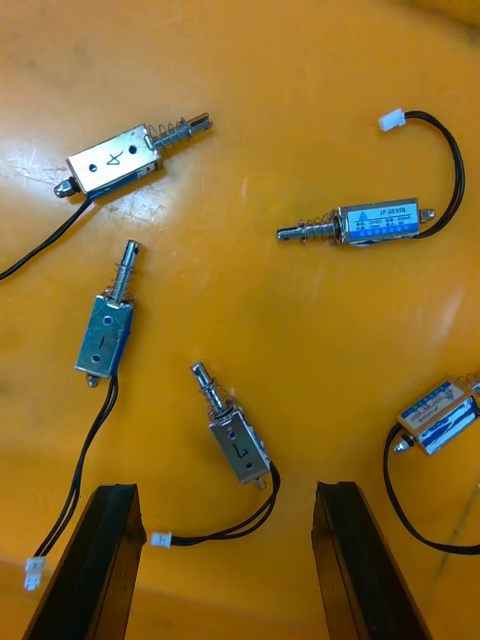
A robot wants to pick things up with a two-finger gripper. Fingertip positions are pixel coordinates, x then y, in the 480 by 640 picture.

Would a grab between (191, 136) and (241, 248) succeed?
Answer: No

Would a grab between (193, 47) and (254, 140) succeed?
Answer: No

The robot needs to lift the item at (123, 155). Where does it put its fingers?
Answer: [[79, 125], [141, 216]]

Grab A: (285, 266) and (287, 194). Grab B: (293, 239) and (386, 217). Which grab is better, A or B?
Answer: A

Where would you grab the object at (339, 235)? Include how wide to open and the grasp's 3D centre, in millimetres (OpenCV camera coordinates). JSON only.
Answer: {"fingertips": [[336, 178], [344, 276]], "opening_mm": 38, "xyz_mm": [43, -32, 155]}

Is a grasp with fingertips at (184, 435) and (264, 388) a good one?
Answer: Yes

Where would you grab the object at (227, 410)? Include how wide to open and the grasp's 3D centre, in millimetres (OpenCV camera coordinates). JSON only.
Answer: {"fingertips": [[187, 436], [266, 395]], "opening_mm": 37, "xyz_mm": [-2, 44, 164]}

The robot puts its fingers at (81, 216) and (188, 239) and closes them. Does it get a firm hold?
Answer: No

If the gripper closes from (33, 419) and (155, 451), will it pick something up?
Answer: Yes

